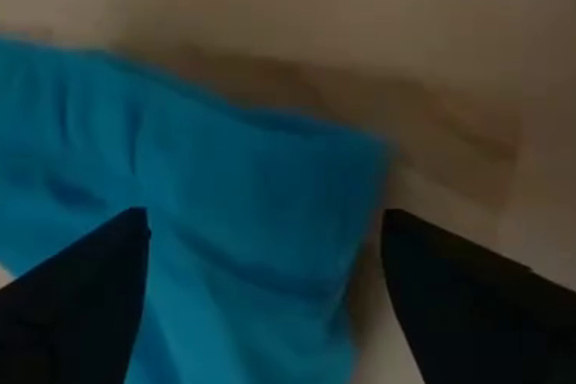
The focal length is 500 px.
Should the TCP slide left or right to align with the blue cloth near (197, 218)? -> The blue cloth near (197, 218)? left.
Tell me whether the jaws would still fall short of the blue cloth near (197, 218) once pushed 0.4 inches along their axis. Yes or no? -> yes
